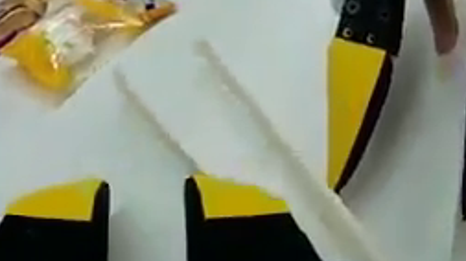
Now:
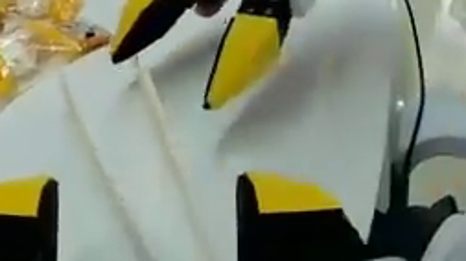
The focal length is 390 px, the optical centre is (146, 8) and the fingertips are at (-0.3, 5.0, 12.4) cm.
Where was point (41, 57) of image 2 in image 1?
[98, 38]
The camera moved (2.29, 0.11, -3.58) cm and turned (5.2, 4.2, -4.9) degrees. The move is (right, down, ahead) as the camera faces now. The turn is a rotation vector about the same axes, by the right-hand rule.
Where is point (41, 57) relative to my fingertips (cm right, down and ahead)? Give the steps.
Match in image 1: (98, 38)
Lens distortion: too large to triangulate
Depth by eye: about 24.8 cm
Right of the camera: about -6.9 cm
Down from the camera: about 3.2 cm
Offset = (right, down, depth) - fingertips = (-6.9, 3.2, 24.8) - (-0.3, 5.0, 12.4) = (-6.6, -1.8, 12.4) cm
Is that point where the fingertips would close? no
